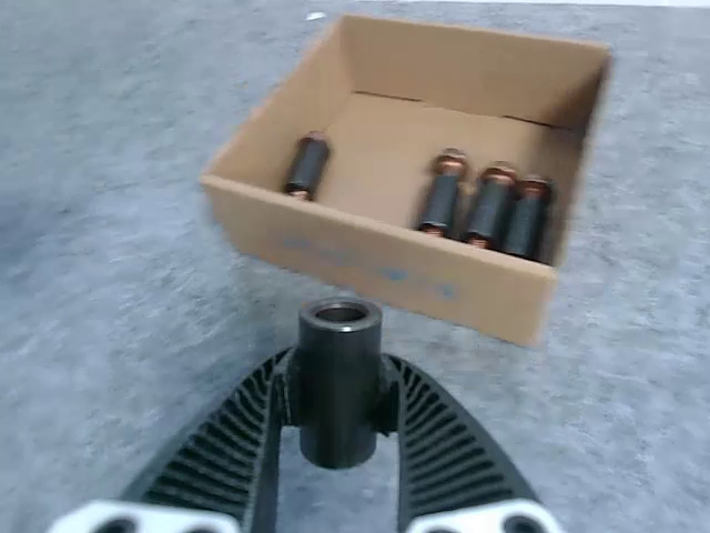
Distance between the spot at pixel (454,152) and the sleeve at pixel (341,360) please -> 7.4 in
Relative to the camera, is the sleeve at pixel (341,360) farther off than the spot at pixel (422,284)? Answer yes or no. -> no
What distance is the spot at pixel (454,152) from the camera at? -> 10.3 in
Estimate depth: the spot at pixel (690,31). -> 13.6 in
What is the distance between the spot at pixel (648,365) and the spot at pixel (372,285), measured point to point? -> 4.6 in
What's the depth to the spot at pixel (372,285)? -> 8.9 in
